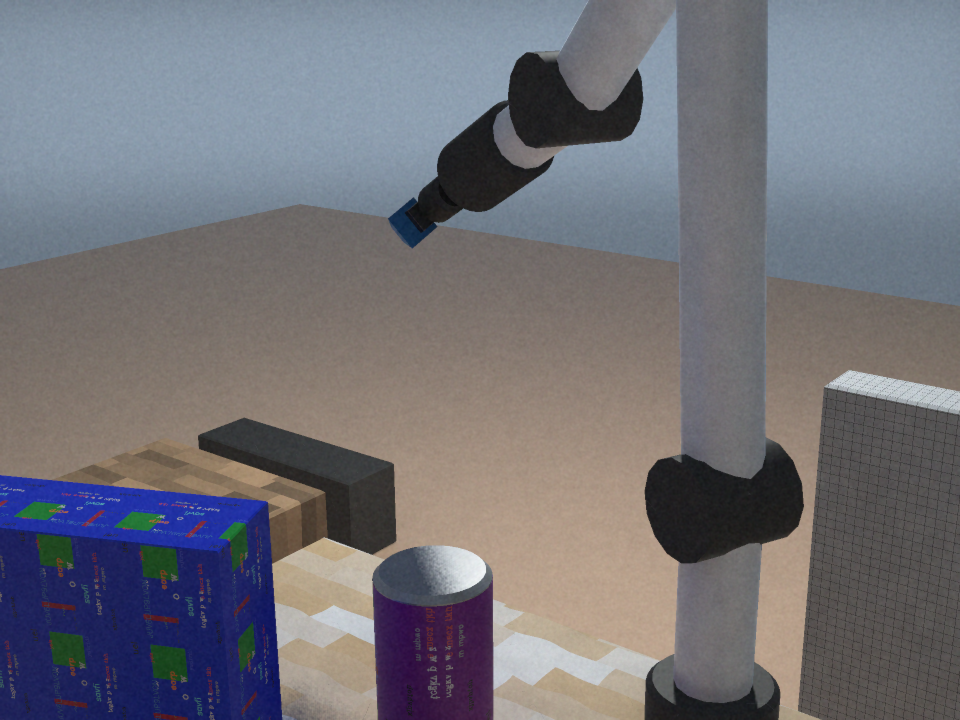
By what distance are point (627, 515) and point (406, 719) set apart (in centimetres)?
230.9

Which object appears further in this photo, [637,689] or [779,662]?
[779,662]

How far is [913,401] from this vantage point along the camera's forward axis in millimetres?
1704

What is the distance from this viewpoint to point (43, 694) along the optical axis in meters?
0.64

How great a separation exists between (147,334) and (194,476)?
2624 mm

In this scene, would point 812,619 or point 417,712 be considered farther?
point 812,619

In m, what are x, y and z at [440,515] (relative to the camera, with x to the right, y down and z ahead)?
(-0.096, 0.377, 3.042)

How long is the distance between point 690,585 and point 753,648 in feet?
0.20

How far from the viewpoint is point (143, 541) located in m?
0.60

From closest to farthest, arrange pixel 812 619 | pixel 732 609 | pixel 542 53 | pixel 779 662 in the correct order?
pixel 732 609 < pixel 542 53 < pixel 812 619 < pixel 779 662

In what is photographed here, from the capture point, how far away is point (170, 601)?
1.981ft

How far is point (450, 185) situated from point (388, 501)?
1.96 metres

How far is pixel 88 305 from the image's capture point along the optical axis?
4897mm

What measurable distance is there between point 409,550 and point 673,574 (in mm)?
2035

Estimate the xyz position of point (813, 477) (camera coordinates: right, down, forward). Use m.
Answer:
(0.862, 0.304, 3.242)

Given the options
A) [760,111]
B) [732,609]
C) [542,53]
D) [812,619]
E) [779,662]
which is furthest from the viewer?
[779,662]

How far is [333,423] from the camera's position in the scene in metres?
3.64

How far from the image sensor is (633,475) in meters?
3.26

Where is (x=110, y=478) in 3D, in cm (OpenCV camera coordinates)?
(-59.2, 19.0, 200.8)

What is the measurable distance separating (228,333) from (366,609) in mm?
3678

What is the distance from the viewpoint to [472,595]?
74.5cm

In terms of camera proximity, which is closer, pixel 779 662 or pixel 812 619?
pixel 812 619

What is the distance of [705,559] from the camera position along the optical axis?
2.377ft
